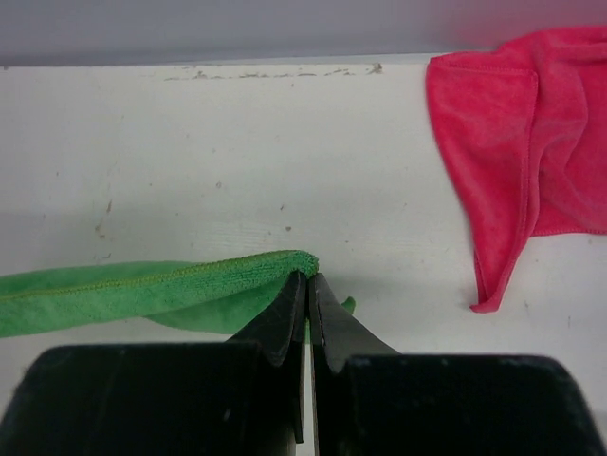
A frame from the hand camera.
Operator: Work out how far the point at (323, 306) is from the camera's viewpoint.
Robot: 4.1 in
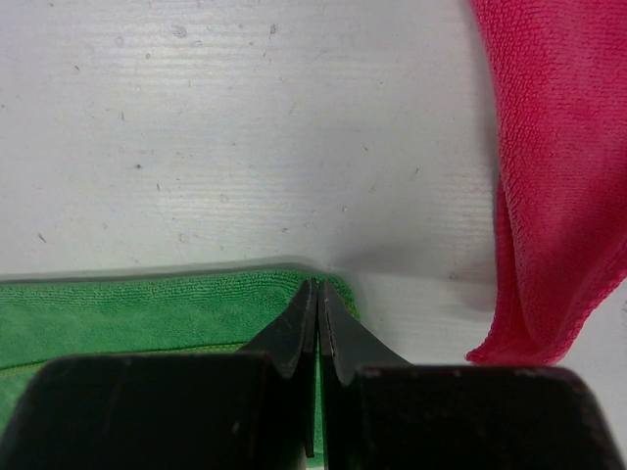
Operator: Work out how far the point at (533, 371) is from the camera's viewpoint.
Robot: 1.3 in
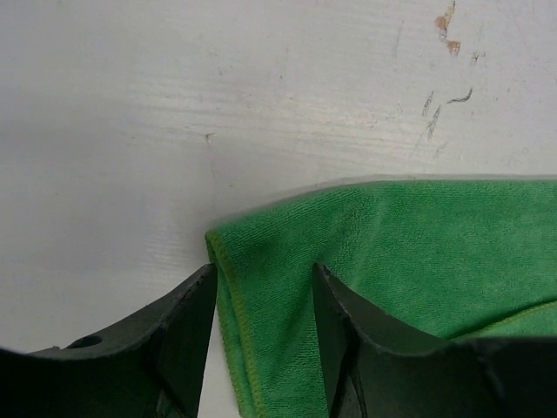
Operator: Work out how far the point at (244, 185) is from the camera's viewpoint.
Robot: 7.2 in
